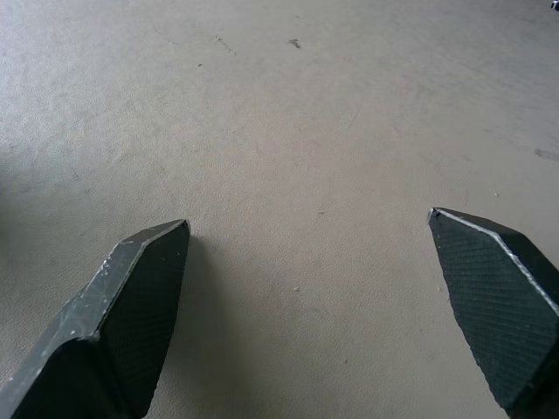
From the look of it, pixel (149, 95) is 13.4 centimeters from the camera.
From the look of it, pixel (162, 178) is 11.4 centimeters from the camera.
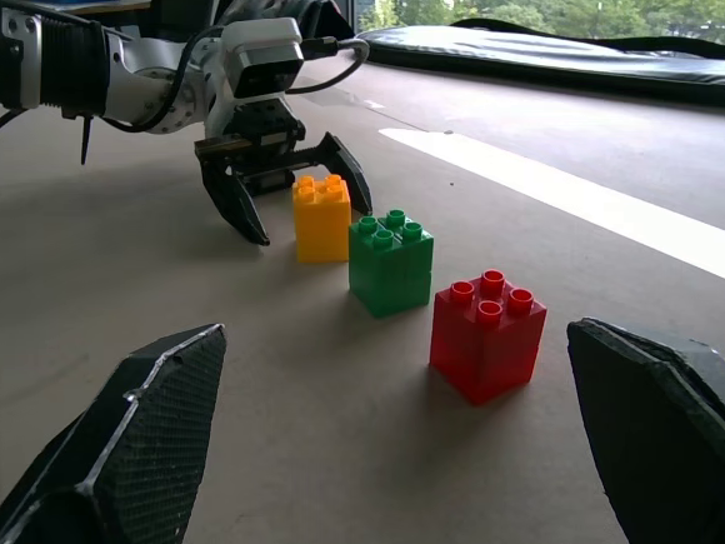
From the look of it, pixel (40, 63) is 30.2 centimeters from the camera.
From the look of it, pixel (273, 194) is 35.4 centimeters from the camera.
